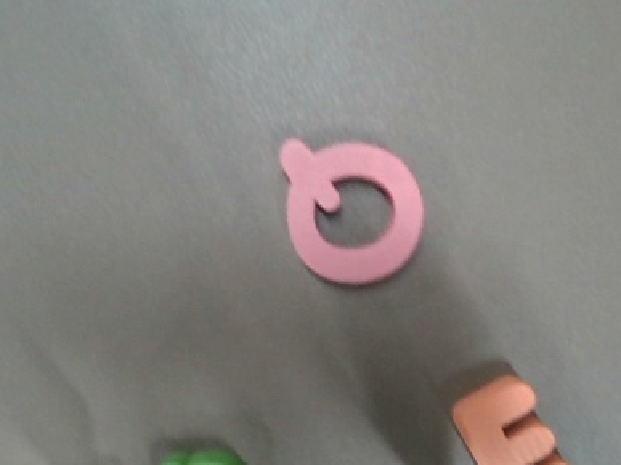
### Report the depth value at point 448,191. Measure in cm. Format: JSON
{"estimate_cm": 15}

### Find the distance between point 297,24 and the camera. Measure in cm. Format: JSON
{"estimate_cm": 15}

### How much is the distance from point 361,345 to point 89,339 (cm)? Format: JSON
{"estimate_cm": 7}

### Determine whether point 236,84 is positioned at a distance of less than 8 cm from the camera. Format: JSON
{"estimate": false}

### Quick one: depth of point 483,283 (cm)? Format: JSON
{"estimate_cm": 15}

### So how far is point 236,84 from point 448,191 (cm)? Format: JSON
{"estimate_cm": 6}

